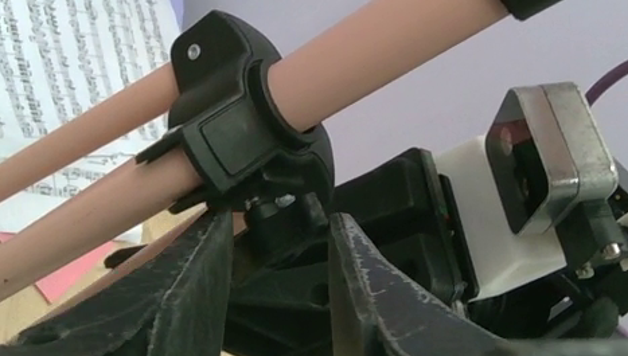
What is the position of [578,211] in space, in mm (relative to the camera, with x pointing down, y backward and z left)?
(10, -184, -83)

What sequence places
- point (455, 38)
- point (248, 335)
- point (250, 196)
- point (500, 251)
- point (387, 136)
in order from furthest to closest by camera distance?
point (387, 136) > point (248, 335) > point (500, 251) > point (250, 196) > point (455, 38)

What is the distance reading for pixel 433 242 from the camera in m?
0.207

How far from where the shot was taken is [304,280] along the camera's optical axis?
21.5 cm

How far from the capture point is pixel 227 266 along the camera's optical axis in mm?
127

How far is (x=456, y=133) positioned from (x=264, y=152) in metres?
0.497

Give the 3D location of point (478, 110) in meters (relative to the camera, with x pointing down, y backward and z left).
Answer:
(-0.070, -0.596, -0.169)

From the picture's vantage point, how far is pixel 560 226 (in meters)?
0.196

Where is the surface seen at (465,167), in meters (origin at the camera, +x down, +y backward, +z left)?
(-0.005, -0.228, -0.059)

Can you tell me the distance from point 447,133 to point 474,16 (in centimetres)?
50.6

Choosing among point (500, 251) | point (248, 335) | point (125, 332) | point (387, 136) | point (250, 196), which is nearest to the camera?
point (125, 332)

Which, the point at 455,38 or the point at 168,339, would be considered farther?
the point at 455,38

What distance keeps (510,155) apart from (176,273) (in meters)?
0.140

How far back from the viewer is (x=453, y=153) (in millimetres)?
234

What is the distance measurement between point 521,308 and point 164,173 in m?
0.202

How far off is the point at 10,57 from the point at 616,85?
1.782 ft

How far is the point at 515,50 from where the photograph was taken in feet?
1.869

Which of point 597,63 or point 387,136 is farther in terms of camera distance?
point 387,136

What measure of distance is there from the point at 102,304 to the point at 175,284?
1.2 centimetres

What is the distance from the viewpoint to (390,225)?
0.218 metres

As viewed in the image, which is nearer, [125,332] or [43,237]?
[125,332]

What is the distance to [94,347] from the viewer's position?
0.219 ft

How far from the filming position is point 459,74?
0.598 m
